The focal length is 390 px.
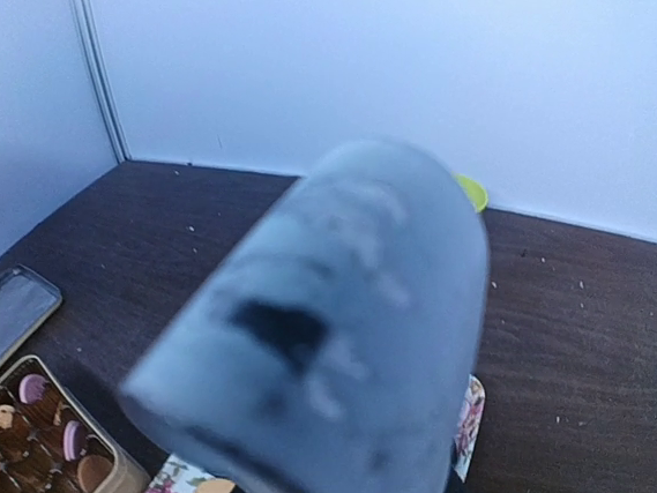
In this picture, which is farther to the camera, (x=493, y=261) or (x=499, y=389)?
(x=493, y=261)

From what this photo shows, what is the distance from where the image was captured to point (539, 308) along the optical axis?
1.233ft

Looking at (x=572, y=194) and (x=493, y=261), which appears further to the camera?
(x=572, y=194)

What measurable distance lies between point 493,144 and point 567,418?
0.371 m

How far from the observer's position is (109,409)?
0.316 metres

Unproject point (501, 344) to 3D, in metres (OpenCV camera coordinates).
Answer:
(0.167, 0.095, 0.346)

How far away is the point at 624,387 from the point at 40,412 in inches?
21.72

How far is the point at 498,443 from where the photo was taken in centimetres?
26.7

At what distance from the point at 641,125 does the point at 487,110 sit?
22.0 cm

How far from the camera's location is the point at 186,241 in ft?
1.710

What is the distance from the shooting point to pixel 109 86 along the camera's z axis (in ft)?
2.378

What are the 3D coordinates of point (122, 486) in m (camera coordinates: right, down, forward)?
(-0.154, 0.176, 0.224)

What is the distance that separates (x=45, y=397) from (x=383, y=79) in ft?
1.823

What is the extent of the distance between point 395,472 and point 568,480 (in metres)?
0.281

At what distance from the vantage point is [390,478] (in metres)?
0.061

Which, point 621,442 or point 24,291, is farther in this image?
point 24,291

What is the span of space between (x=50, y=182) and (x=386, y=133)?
677 millimetres

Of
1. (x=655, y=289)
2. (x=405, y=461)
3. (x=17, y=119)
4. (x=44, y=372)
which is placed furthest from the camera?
(x=17, y=119)

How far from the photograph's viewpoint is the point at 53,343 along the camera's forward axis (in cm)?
38.4

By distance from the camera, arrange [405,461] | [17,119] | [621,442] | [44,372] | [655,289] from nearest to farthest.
[405,461], [621,442], [44,372], [655,289], [17,119]

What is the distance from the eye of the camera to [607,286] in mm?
386

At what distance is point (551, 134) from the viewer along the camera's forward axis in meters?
0.455

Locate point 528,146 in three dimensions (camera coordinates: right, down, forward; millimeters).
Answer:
(274, -139, 479)
